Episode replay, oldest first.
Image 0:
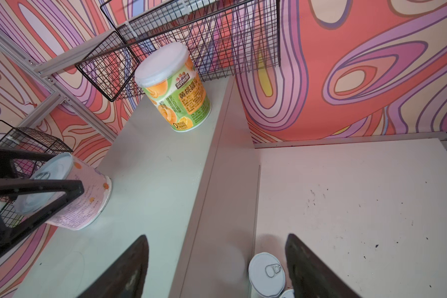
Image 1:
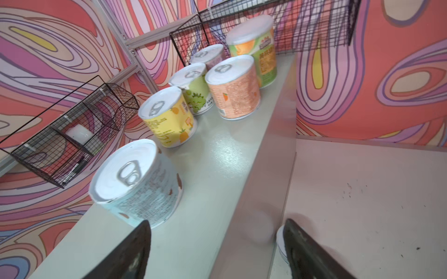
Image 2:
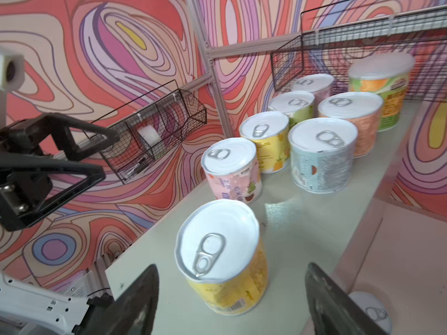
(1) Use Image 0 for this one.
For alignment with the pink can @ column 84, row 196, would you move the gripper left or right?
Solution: left
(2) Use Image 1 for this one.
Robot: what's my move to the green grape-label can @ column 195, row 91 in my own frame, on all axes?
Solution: 31 millimetres to the left / 33 millimetres up / 216 millimetres forward
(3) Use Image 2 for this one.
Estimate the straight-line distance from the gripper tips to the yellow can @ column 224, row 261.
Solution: 51 millimetres
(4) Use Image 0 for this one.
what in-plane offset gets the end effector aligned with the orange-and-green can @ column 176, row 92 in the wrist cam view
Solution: 44 millimetres to the left / 52 millimetres up
